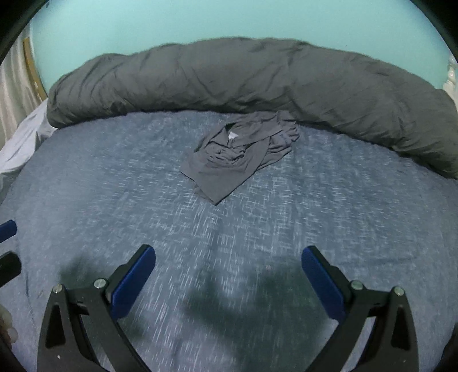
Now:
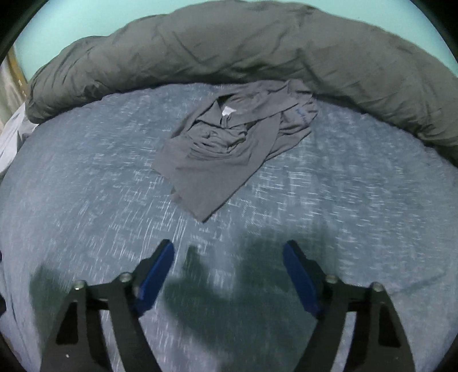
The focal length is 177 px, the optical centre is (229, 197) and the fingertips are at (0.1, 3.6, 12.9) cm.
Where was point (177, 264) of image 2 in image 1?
[198, 230]
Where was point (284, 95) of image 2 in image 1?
[273, 123]
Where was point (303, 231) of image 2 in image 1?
[280, 212]
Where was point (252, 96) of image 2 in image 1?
[250, 124]
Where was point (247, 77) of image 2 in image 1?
[247, 109]
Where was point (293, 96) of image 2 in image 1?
[280, 124]
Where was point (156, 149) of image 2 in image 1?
[181, 159]
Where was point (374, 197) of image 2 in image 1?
[337, 194]
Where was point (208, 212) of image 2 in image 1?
[219, 199]
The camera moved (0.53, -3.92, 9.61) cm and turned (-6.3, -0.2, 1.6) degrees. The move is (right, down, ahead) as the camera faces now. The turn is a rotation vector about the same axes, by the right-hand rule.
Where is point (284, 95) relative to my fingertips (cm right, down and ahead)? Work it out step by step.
Match in image 1: (273, 123)
Lens distortion: too large to triangulate
Estimated depth ≈ 24.4 cm
Right of the camera ≈ 9.0 cm
Down from the camera ≈ -16.7 cm
Offset = (right, down, depth) - fingertips = (9.0, -16.7, 24.4) - (0.1, 3.6, 12.9) = (8.9, -20.3, 11.5) cm
Would the fingertips close on that exact spot? no
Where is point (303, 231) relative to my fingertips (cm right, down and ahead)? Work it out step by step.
Match in image 1: (280, 212)
Lens distortion: small
With the camera's turn undone = (280, 212) rotated by (6.3, 0.2, -1.6) degrees = (281, 191)
Disparity in y = 191 - 231 = -40 px
Pixels from centre = 191 - 197 = -6 px
Depth = (focal length * move down - pixels from centre * move ahead) / disparity = (177 * (-3.92) - (-6) * 9.61) / (-40) = (-693.84 - (-57.66)) / (-40) = -636.18 / (-40) = 15.9 cm
Right of the camera ≈ 7.2 cm
Down from the camera ≈ 3.3 cm
Offset = (right, down, depth) - fingertips = (7.2, 3.3, 15.9) - (0.1, 3.6, 12.9) = (7.1, -0.3, 3.0) cm
Would the fingertips close on that exact spot? no
